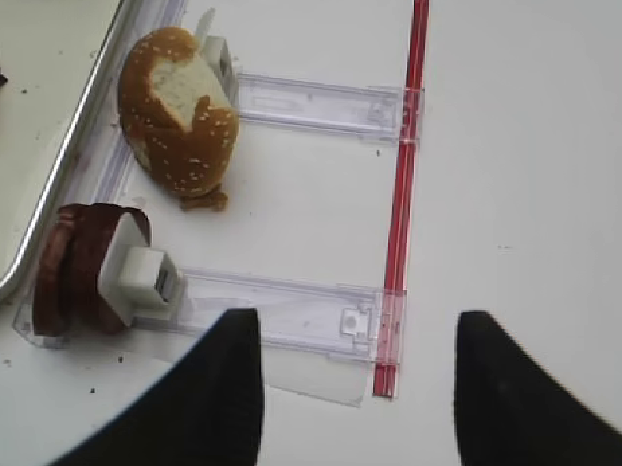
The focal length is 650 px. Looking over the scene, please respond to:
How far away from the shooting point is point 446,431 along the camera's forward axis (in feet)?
1.047

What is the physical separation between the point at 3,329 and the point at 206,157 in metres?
0.130

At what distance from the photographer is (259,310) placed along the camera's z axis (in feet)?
1.134

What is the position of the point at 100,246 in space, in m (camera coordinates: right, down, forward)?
(-0.093, 0.005, 0.301)

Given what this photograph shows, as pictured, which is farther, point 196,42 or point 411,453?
point 196,42

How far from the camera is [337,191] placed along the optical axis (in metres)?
0.376

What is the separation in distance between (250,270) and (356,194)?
0.074m

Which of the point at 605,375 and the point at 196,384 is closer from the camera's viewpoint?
the point at 196,384

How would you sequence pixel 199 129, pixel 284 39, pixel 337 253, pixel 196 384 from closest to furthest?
pixel 196 384, pixel 199 129, pixel 337 253, pixel 284 39

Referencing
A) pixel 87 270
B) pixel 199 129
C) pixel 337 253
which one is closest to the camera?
pixel 87 270

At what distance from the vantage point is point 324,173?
38.1 centimetres

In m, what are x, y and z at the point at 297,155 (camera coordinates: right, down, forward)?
(-0.008, -0.046, 0.386)

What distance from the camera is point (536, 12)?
17.10 inches

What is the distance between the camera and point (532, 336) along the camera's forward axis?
0.338 meters

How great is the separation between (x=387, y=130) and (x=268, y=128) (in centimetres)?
7.2

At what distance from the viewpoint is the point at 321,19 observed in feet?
1.419

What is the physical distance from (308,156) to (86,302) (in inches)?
5.86

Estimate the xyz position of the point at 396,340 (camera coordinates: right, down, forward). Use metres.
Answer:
(0.044, 0.055, 0.338)

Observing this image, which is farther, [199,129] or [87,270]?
[199,129]

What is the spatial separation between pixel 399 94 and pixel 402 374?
0.174m

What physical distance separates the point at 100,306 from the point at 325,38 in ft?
0.743

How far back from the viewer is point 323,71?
0.413 metres

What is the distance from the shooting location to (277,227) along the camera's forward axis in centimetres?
36.6
